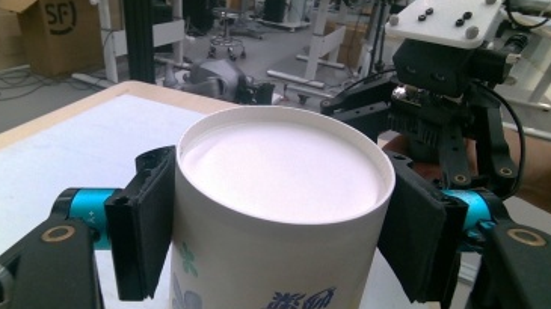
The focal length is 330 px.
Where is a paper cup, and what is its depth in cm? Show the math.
Position in the image: (286, 178)
Opposite edges: (174, 224), (377, 237)
Size in the image = sqrt((377 - 174)**2 + (237 - 224)**2) = 203 px
Actual size ~ 5.2 cm
Distance = focal length * actual size / size in the image = 330 * 5.2 / 203 = 8.5 cm
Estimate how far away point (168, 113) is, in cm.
54.9
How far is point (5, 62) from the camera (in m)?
2.363
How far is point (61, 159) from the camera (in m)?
0.408
